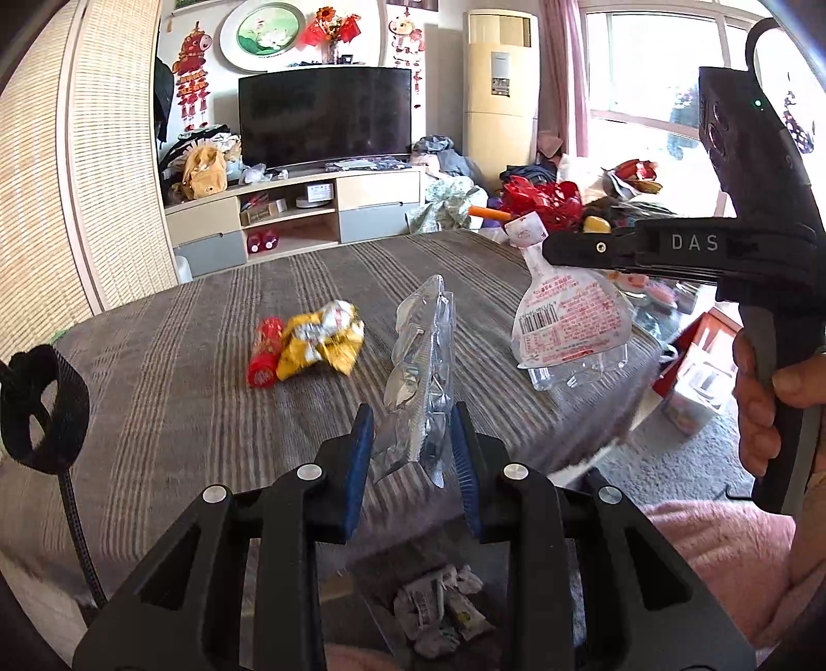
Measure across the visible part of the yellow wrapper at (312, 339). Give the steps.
Actual size ~ 8.1 cm
Opposite edges: (283, 342), (363, 335)
Size in pixels = sqrt((363 - 283)**2 + (342 - 335)**2) = 80 px
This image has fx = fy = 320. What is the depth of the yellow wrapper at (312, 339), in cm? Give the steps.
Depth = focal length * actual size / size in pixels = 320 * 8.1 / 80 = 32.4 cm
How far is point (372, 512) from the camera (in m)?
0.19
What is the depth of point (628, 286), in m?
0.47
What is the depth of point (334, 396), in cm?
28.0
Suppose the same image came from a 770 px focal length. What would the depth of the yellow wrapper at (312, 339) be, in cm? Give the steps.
Depth = focal length * actual size / size in pixels = 770 * 8.1 / 80 = 78.0 cm
